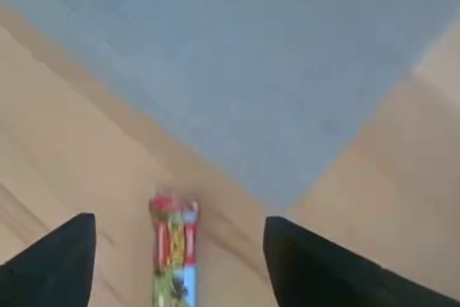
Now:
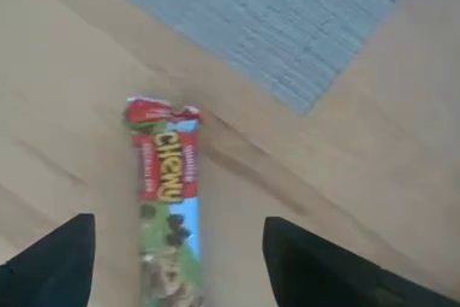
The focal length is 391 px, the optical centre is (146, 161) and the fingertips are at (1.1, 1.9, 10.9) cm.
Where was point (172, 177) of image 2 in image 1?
[177, 251]
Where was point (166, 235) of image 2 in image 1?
[170, 290]
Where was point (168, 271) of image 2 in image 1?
out of view
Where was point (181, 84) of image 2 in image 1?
[192, 186]
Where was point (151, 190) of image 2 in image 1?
[163, 258]
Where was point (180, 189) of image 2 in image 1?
[183, 260]
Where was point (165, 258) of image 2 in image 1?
[169, 306]
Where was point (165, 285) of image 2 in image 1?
out of view
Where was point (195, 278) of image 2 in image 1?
out of view
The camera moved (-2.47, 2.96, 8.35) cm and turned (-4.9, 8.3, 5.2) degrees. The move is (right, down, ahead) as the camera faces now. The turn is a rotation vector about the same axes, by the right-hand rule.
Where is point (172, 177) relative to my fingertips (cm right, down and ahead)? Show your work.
In image 1: (177, 251)
Lens distortion: small
Corrected for the turn = (177, 251) rotated by (4.9, -8.3, -5.2) degrees = (127, 216)
Disparity in x = 127 - 172 = -45 px
Pixels from centre = 127 - 146 = -19 px
Depth = (focal length * move right - pixels from centre * move ahead) / disparity = (391 * (-2.47) - (-19) * 8.35) / (-45) = (-965.77 - (-158.65)) / (-45) = -807.12 / (-45) = 17.9 cm
Right of the camera = (x - centre x) * depth / focal length = (172 - 146) * 17.9 / 391 = 1.2 cm
Down from the camera = (y - centre y) * depth / focal length = (177 - 161) * 17.9 / 391 = 0.7 cm
Offset = (right, down, depth) - fingertips = (1.2, 0.7, 17.9) - (1.1, 1.9, 10.9) = (0.1, -1.2, 7.0) cm
Between the fingers? no
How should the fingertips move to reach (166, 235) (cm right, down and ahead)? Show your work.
In image 1: (170, 290)
Lens distortion: small
Corrected for the turn = (170, 290) rotated by (4.9, -8.3, -5.2) degrees = (123, 254)
Disparity in x = 123 - 166 = -43 px
Pixels from centre = 123 - 146 = -23 px
Depth = (focal length * move right - pixels from centre * move ahead) / disparity = (391 * (-2.47) - (-23) * 8.35) / (-43) = (-965.77 - (-192.05)) / (-43) = -773.72 / (-43) = 18.0 cm
Right of the camera = (x - centre x) * depth / focal length = (166 - 146) * 18.0 / 391 = 0.9 cm
Down from the camera = (y - centre y) * depth / focal length = (235 - 161) * 18.0 / 391 = 3.4 cm
Offset = (right, down, depth) - fingertips = (0.9, 3.4, 18.0) - (1.1, 1.9, 10.9) = (-0.2, 1.5, 7.1) cm
Between the fingers? no
